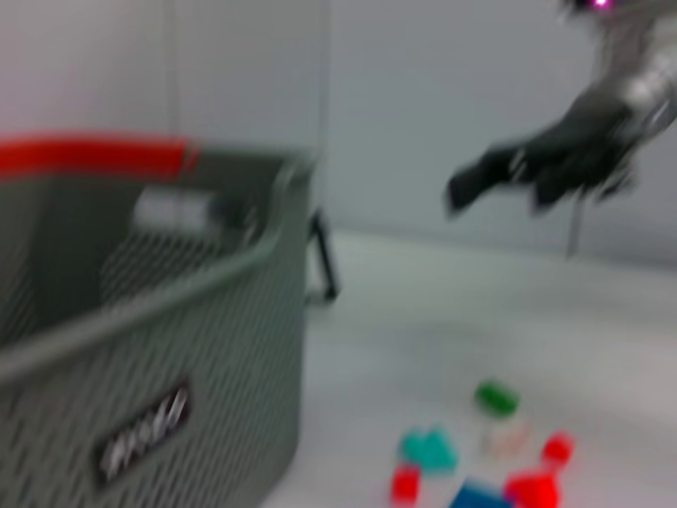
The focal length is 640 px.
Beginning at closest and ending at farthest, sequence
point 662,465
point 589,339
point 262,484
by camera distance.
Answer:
1. point 262,484
2. point 662,465
3. point 589,339

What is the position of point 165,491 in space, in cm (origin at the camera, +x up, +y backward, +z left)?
(-10.5, -29.4, 7.5)

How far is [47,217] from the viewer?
1.638ft

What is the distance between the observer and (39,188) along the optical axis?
49.3 centimetres

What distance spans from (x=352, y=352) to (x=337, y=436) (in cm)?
13.7

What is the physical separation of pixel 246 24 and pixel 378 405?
480 mm

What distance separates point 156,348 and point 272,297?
9.7 centimetres

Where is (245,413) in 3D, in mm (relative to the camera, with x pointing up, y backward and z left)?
(-84, -351, 47)

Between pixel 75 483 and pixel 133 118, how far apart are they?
1.428 feet

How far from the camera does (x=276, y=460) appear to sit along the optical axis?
0.398 metres

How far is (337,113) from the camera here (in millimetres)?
974

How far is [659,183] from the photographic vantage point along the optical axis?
819mm

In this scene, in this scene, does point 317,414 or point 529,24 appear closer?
point 317,414

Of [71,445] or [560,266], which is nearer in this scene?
[71,445]

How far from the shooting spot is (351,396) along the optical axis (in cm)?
51.7

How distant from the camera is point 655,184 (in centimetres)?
82.0

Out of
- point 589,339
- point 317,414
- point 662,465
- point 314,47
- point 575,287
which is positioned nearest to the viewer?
point 662,465

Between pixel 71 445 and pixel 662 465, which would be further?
pixel 662 465

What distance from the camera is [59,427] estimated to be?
23.6 cm

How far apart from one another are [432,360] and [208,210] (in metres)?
0.257

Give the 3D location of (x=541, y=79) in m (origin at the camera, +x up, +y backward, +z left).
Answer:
(0.233, -0.846, -0.272)

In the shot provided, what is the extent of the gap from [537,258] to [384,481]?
0.535m

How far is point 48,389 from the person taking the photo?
0.229 metres
